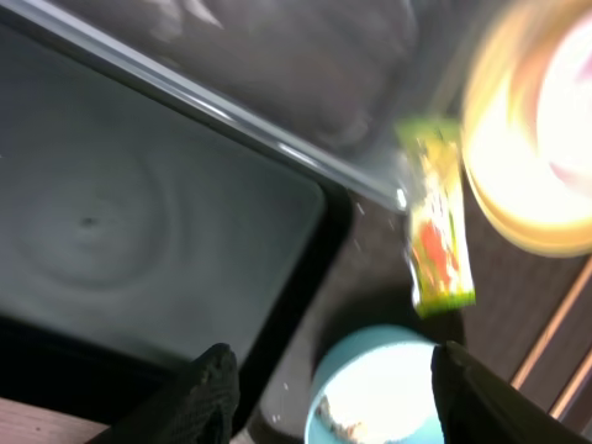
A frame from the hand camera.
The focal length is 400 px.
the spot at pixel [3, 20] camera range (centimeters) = 21.6
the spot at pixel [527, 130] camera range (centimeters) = 23.8
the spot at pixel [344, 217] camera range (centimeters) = 26.4
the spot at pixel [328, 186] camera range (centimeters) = 25.8
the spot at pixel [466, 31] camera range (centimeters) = 24.7
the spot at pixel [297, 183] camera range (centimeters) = 25.7
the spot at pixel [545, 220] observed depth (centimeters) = 27.9
